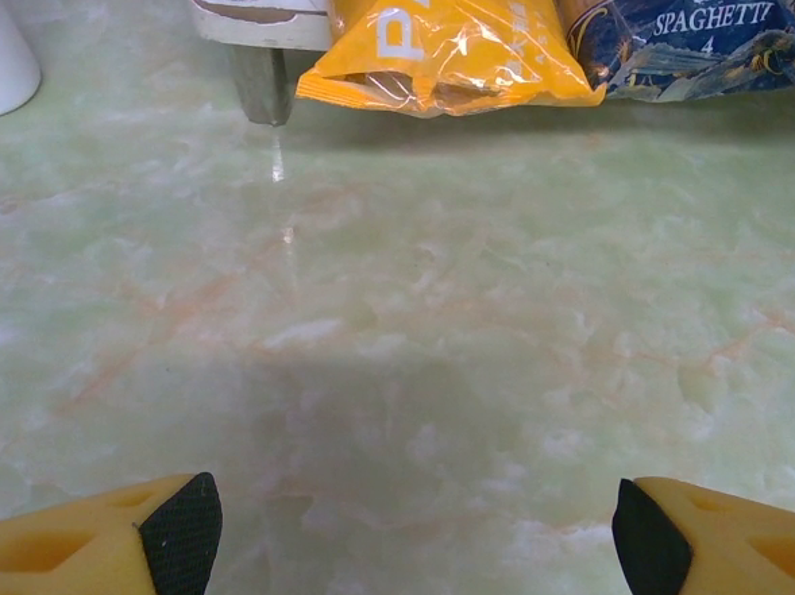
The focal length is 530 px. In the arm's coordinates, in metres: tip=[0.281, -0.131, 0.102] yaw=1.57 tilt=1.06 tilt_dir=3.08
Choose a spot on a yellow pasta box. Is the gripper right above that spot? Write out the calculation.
Yellow pasta box: at (440, 42)
Going straight down, the gripper lands at: (388, 537)
Offset right in the picture ≈ 0.004 m
Offset up in the picture ≈ 0.120 m
Picture right, in the arm's axes = (cos(yaw), sin(yaw)) = (cos(1.57), sin(1.57)) = (0.001, 1.000)
Picture up, in the arm's axes = (-sin(yaw), cos(yaw)) = (-1.000, 0.001)
Move = offset right * picture right + offset up * picture up = 0.004 * (0.001, 1.000) + 0.120 * (-1.000, 0.001) = (-0.120, 0.004) m
Goal = tip + move = (0.281, -0.131) + (-0.120, 0.004) = (0.161, -0.127) m
Distance to move = sqrt((-0.120)^2 + 0.004^2) = 0.120 m
Lined up (within 0.02 m)? 0.120 >= 0.02, so no
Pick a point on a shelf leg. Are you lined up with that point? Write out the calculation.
Shelf leg: at (258, 76)
Going straight down, the gripper lands at: (388, 537)
Offset right in the picture ≈ -0.067 m
Offset up in the picture ≈ 0.179 m
Picture right, in the arm's axes = (cos(yaw), sin(yaw)) = (cos(1.57), sin(1.57)) = (0.001, 1.000)
Picture up, in the arm's axes = (-sin(yaw), cos(yaw)) = (-1.000, 0.001)
Move = offset right * picture right + offset up * picture up = -0.067 * (0.001, 1.000) + 0.179 * (-1.000, 0.001) = (-0.179, -0.067) m
Goal = tip + move = (0.281, -0.131) + (-0.179, -0.067) = (0.102, -0.198) m
Distance to move = sqrt((-0.179)^2 + (-0.067)^2) = 0.191 m
Lined up (within 0.02 m)? 0.191 >= 0.02, so no
